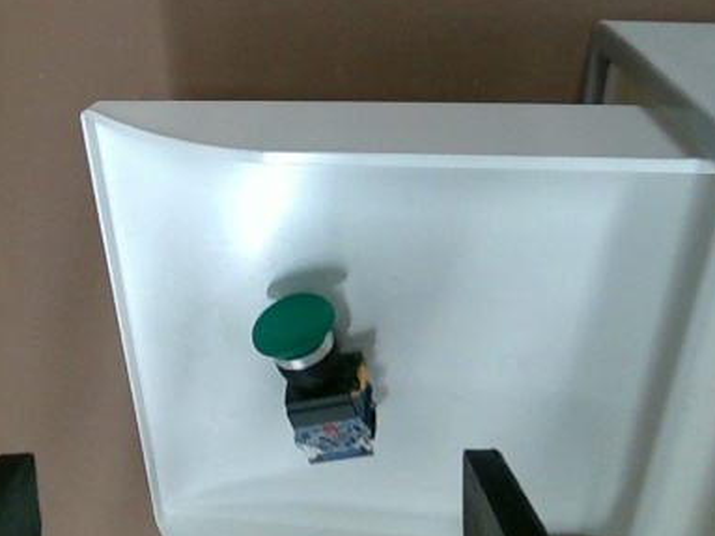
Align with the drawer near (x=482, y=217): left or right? right
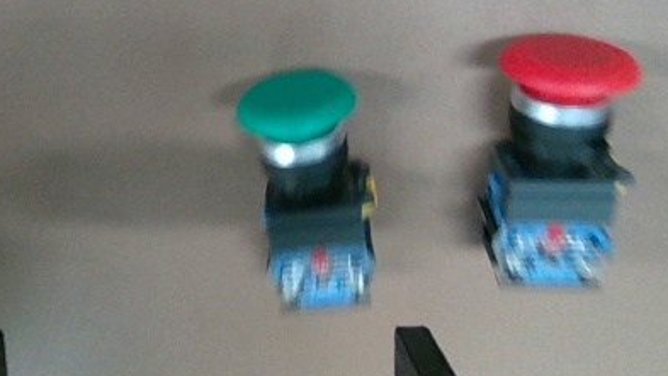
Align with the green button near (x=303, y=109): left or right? right
